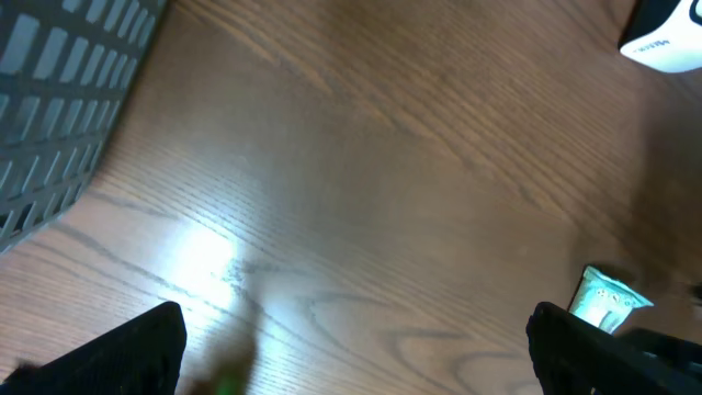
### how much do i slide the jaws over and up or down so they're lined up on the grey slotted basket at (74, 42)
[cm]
left: 15.1, up: 6.4

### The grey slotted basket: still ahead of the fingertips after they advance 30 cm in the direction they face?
Nope

